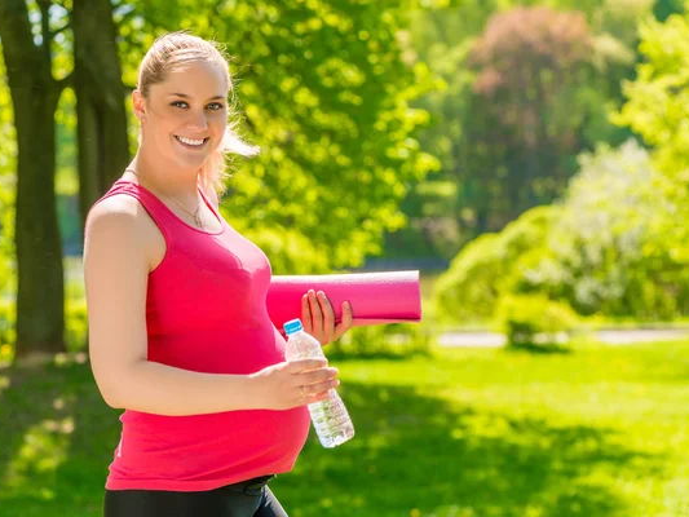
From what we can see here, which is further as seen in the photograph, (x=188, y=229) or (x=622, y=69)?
(x=622, y=69)

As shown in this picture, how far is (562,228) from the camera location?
93.8 ft

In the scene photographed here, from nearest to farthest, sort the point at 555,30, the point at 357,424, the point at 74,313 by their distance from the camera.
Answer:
the point at 357,424, the point at 74,313, the point at 555,30

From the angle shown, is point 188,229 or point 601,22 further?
point 601,22

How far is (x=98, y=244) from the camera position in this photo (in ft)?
7.67

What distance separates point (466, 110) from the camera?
57422mm

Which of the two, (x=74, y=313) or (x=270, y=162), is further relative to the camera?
(x=74, y=313)

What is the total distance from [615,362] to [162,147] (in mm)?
16897

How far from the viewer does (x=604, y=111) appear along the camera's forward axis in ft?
186

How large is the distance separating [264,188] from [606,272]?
16003 millimetres

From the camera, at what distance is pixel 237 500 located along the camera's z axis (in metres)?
2.58

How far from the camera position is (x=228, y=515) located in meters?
2.56

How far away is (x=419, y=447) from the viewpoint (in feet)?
33.1

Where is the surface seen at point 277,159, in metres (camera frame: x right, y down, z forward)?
(-0.76, -1.12, 13.53)

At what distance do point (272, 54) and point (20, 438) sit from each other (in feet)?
16.0

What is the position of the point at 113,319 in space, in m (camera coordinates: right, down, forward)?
(-0.45, 0.12, 2.32)

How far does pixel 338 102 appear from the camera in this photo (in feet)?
40.3

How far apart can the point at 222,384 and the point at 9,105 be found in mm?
13968

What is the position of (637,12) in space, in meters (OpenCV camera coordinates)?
(15.07, -12.64, 61.49)

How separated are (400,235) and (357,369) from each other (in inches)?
1682

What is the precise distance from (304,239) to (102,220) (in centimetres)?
1250

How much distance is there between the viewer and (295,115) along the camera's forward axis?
12.8 metres

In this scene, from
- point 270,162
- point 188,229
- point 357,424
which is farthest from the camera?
point 270,162
